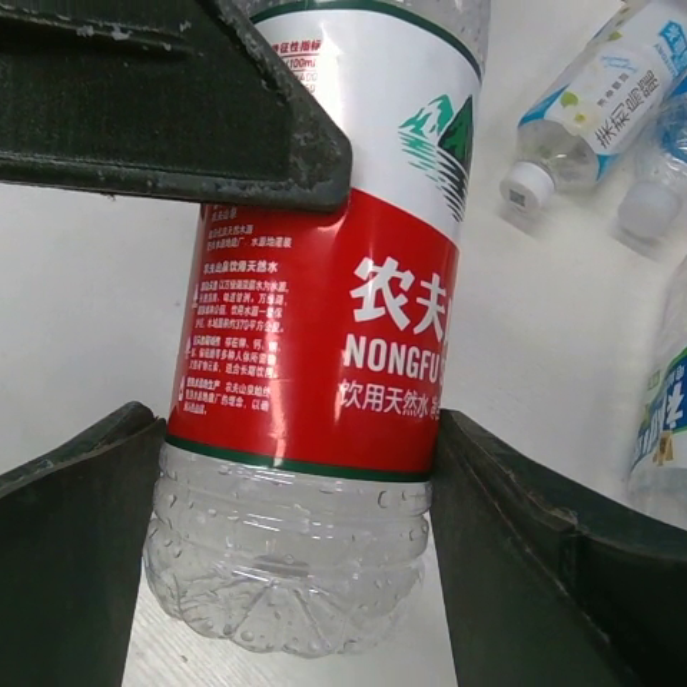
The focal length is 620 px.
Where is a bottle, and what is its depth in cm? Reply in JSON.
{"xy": [286, 540], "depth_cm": 11.0}
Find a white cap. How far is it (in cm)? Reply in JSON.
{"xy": [527, 186], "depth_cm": 37.5}
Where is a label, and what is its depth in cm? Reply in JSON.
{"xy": [321, 292], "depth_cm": 11.3}
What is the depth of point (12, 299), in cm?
44.5
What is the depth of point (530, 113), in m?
0.388
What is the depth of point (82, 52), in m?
0.099
